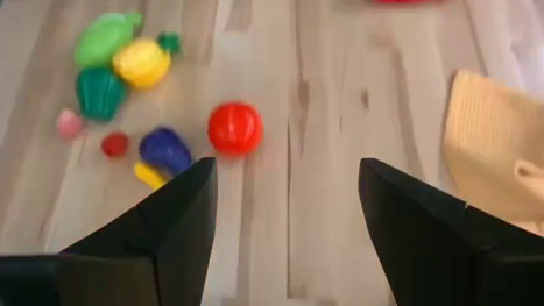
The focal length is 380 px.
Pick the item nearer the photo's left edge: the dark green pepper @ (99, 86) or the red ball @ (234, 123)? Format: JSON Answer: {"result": "the dark green pepper"}
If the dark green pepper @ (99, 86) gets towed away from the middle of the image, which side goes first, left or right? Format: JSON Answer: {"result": "left"}
